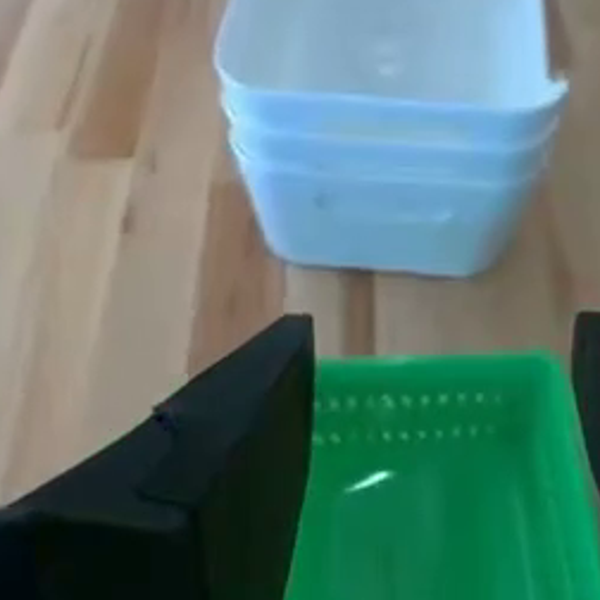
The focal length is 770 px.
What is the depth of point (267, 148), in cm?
31.0
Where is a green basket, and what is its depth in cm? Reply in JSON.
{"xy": [451, 553], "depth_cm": 30.2}
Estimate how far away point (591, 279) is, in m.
0.386
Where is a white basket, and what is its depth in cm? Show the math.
Pixel: (344, 222)
Opposite edges: (254, 208), (513, 227)
Span in pixels = √((513 − 254)² + (227 − 208)²) = 260 px
True span ≈ 11.7 cm
Depth = focal length × true span ÷ span in pixels = 770 × 11.7 ÷ 260 = 34.6 cm
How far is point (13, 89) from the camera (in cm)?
45.7
